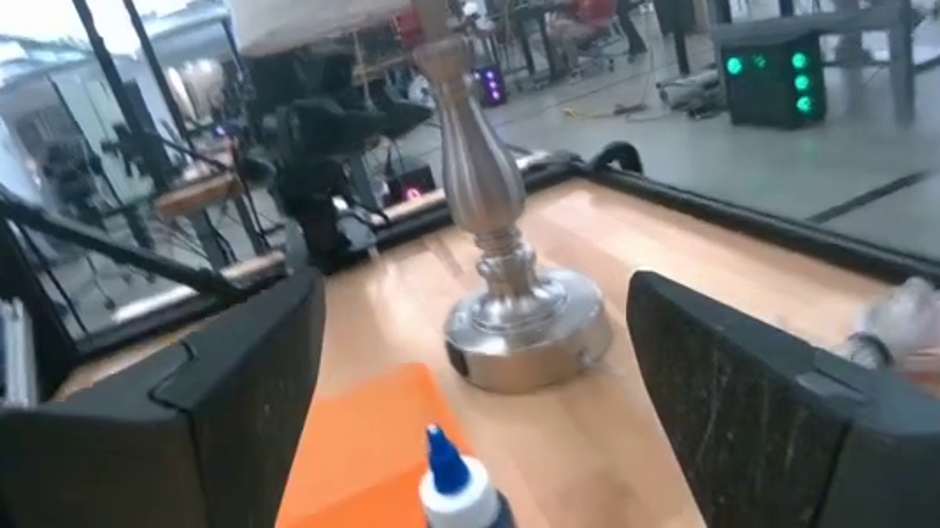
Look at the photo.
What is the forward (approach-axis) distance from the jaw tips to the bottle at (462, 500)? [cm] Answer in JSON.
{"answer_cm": 6.1}

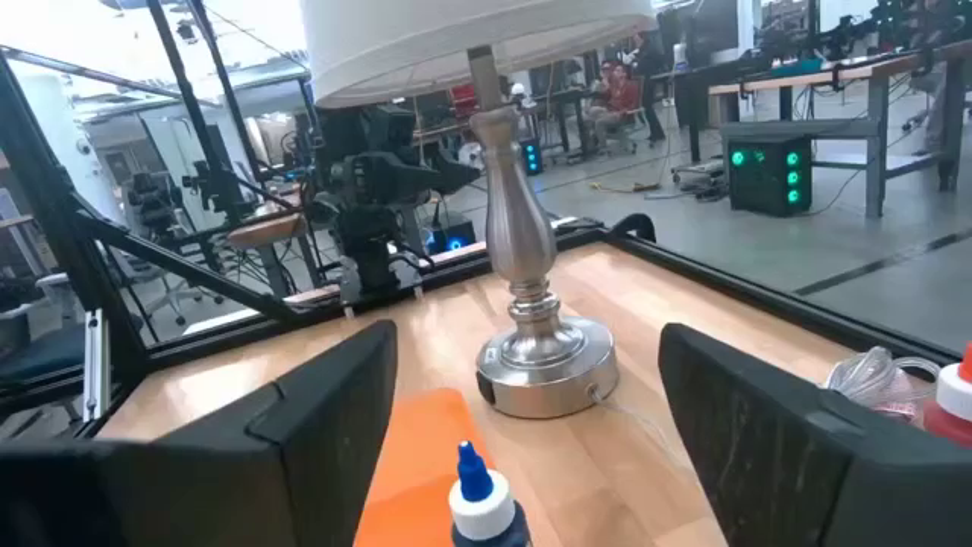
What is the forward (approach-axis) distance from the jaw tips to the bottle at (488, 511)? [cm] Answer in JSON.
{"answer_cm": 6.2}

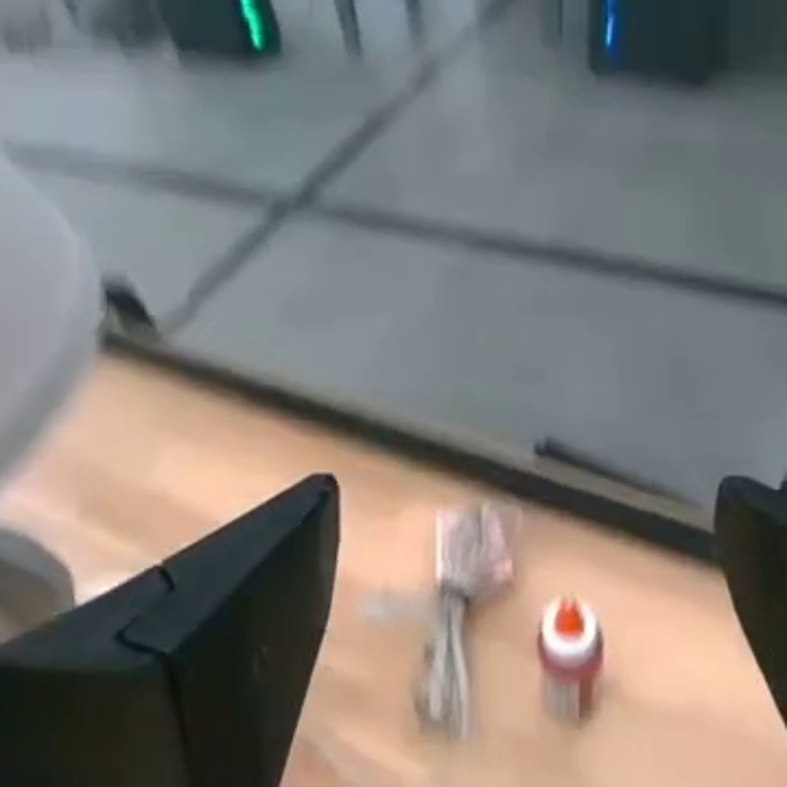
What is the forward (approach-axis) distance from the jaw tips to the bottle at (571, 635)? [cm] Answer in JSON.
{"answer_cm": 19.5}

